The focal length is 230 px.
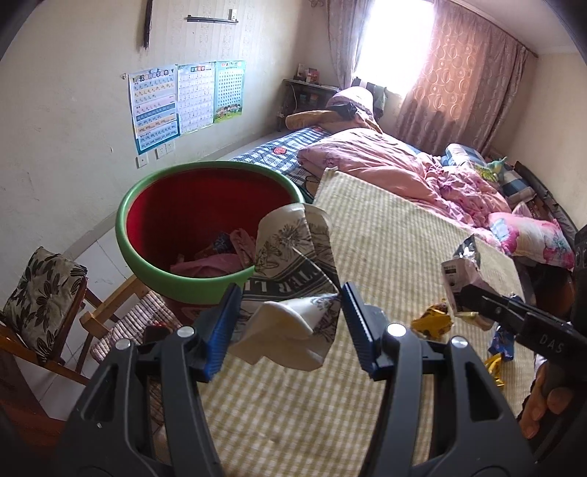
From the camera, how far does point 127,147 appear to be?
1093 mm

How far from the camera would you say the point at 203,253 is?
1.316 feet

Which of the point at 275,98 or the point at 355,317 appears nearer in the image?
the point at 355,317

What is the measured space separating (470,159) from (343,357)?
1.91 m

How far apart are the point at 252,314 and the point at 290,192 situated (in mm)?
226

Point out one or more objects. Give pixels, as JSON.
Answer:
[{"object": "cushion", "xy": [44, 290]}]

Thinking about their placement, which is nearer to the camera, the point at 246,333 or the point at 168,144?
the point at 246,333

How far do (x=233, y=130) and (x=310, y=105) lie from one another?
1.13m

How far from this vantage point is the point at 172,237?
347mm

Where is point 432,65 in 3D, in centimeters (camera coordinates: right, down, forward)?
(158.0, -185.5, 164.0)

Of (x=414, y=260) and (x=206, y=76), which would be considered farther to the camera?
(x=206, y=76)

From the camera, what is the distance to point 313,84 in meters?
2.37

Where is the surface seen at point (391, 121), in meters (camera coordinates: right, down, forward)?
(1.217, -1.328, 2.338)

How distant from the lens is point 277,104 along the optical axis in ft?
7.97

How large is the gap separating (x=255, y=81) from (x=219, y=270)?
87.27 inches

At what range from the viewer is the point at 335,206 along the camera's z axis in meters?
0.38

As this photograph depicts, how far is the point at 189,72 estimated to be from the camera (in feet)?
3.97

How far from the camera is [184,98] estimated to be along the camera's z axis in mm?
1314
